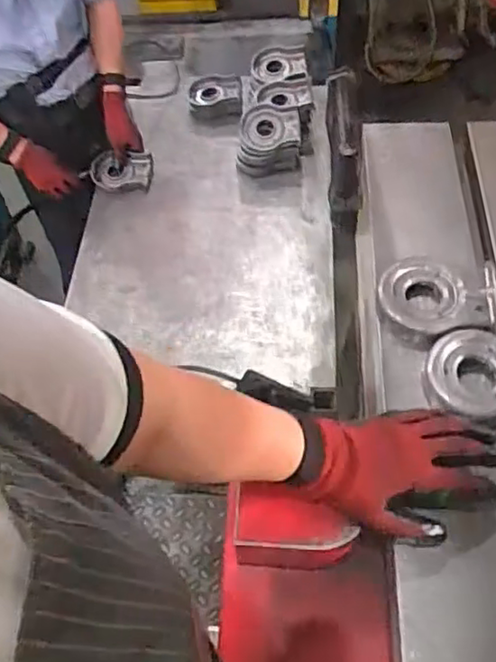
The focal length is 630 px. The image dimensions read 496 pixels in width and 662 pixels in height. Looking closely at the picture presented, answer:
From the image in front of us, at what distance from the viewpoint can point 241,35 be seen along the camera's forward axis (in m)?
2.629

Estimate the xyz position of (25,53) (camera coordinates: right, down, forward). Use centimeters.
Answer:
(-42.4, -52.9, 118.9)

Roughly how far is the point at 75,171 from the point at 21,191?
0.457 feet

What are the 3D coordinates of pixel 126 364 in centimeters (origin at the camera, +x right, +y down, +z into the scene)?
(-7.2, 2.0, 37.4)

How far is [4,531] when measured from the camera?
23.4 centimetres

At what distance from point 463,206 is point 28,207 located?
98.6cm

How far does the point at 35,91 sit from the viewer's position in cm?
126.2

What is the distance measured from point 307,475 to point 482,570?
180 millimetres

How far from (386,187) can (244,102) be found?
2.023 ft

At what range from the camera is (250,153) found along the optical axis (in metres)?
1.355

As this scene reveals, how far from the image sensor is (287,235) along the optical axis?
1259 millimetres

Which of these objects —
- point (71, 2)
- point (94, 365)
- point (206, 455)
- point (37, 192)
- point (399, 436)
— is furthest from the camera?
point (37, 192)

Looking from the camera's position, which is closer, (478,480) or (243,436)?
(243,436)

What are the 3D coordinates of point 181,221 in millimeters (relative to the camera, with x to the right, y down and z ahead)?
(-142, -234, 1348)

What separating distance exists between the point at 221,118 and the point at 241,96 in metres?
0.072

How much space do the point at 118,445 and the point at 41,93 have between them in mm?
1108

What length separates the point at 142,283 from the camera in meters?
1.287

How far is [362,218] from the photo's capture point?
0.926m

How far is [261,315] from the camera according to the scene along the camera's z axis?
1171mm

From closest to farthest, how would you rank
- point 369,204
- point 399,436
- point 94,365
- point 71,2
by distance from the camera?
1. point 94,365
2. point 399,436
3. point 369,204
4. point 71,2

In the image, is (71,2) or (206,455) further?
(71,2)

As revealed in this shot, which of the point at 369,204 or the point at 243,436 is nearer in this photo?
the point at 243,436

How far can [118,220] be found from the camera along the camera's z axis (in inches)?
54.32
